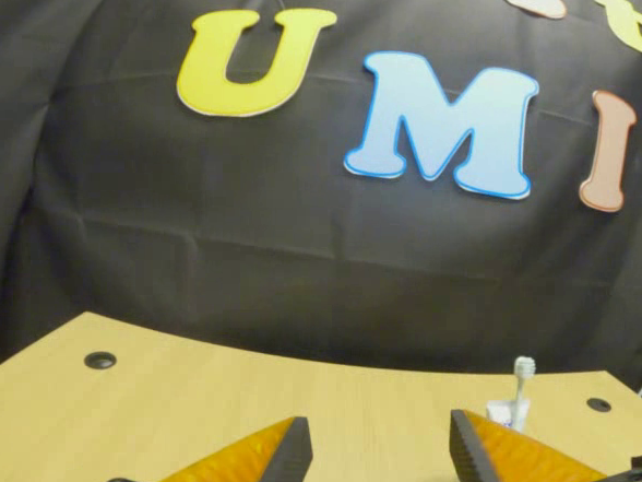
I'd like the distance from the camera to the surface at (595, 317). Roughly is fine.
~690 millimetres.
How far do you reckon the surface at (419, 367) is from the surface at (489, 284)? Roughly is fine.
~282 millimetres.
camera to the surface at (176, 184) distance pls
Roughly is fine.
~771 millimetres.
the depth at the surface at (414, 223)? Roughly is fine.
~734 millimetres.
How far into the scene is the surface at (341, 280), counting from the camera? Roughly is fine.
~762 millimetres.
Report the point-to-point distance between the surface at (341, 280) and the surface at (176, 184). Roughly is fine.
~463 millimetres.
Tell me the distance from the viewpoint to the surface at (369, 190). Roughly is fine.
~739 millimetres.
